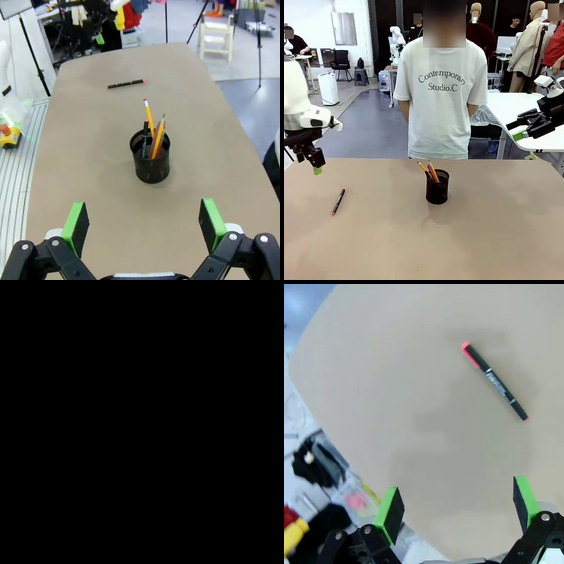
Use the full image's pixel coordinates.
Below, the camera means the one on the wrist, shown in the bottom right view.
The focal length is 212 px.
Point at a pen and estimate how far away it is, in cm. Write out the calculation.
Position in the image: (495, 381)
Edge pixels: (463, 343), (527, 419)
Size in the image = sqrt((527 - 463)^2 + (419 - 343)^2) = 99 px
Actual size: about 13.4 cm
Depth = focal length * actual size / size in the image = 212 * 13.4 / 99 = 28.7 cm
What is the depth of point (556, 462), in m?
0.30
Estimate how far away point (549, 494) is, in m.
0.32
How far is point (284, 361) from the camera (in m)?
1.40
